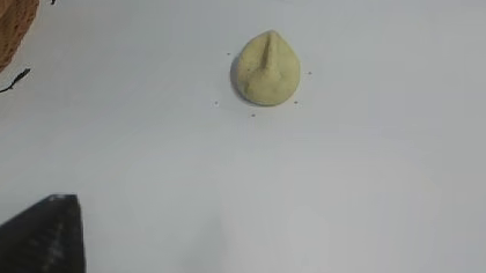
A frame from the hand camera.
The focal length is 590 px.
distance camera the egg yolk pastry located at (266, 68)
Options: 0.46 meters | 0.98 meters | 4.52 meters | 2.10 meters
0.46 meters
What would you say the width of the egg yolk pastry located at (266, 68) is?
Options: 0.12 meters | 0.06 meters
0.06 meters
